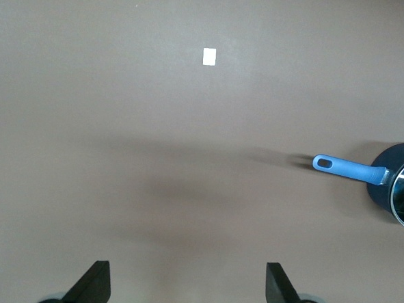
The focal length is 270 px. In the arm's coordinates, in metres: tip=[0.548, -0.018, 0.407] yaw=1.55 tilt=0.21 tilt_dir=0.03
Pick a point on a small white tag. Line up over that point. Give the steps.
Small white tag: at (209, 57)
Where the gripper would land: (198, 138)
Gap right in the picture ≈ 0.026 m
Gap up in the picture ≈ 0.160 m
Picture right, in the arm's axes = (cos(yaw), sin(yaw)) = (cos(1.55), sin(1.55)) = (0.021, 1.000)
Picture up, in the arm's axes = (-sin(yaw), cos(yaw)) = (-1.000, 0.021)
Move = gap right · picture right + gap up · picture up = 0.026 · (0.021, 1.000) + 0.160 · (-1.000, 0.021) = (-0.159, 0.029) m
Target = tip + move = (0.548, -0.018) + (-0.159, 0.029) = (0.389, 0.011) m
Length of the move = √((-0.159)² + 0.029²) = 0.162 m
Lined up already (within 0.02 m)? 0.162 ≥ 0.02, so no
